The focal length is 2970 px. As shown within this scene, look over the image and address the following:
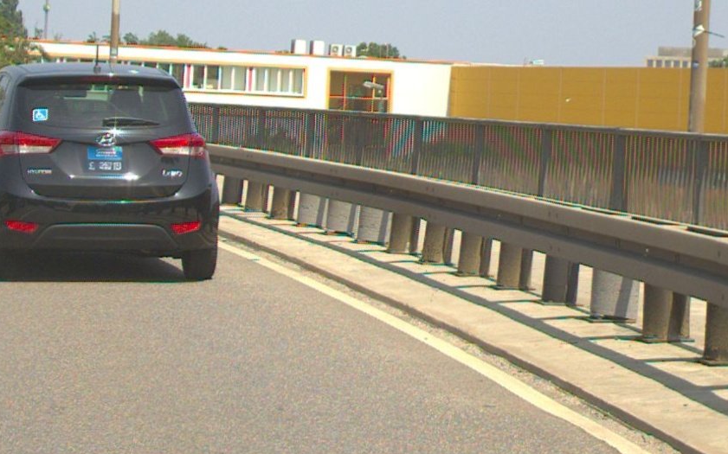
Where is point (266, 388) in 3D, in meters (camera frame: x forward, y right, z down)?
(14.13, -0.47, 0.77)

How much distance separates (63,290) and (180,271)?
2153 millimetres

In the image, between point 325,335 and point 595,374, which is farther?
point 325,335

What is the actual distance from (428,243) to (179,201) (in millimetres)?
3340

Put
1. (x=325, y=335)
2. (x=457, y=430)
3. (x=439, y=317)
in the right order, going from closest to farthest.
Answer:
(x=457, y=430) → (x=325, y=335) → (x=439, y=317)

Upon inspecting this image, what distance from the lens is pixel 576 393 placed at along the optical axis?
548 inches

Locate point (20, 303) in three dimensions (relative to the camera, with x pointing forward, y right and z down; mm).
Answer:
(19484, -2255, 494)

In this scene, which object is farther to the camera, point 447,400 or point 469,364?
point 469,364

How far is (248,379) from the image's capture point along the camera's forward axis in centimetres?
1462

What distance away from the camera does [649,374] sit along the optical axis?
14.2 m

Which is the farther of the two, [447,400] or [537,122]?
[537,122]

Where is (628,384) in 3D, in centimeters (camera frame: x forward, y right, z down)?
(1393, 124, 73)

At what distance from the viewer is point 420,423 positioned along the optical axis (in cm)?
1278

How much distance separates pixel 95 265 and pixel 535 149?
905 cm

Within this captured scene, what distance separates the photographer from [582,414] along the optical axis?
13072 mm

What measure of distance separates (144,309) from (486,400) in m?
5.62

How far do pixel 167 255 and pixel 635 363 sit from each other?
7637mm

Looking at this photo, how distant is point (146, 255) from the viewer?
70.4ft

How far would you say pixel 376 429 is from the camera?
12672 millimetres

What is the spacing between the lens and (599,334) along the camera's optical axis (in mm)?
16302

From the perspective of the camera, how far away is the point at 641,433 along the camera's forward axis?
12324 millimetres

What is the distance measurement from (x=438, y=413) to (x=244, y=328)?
4.58 meters

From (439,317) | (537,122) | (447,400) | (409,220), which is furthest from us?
(537,122)
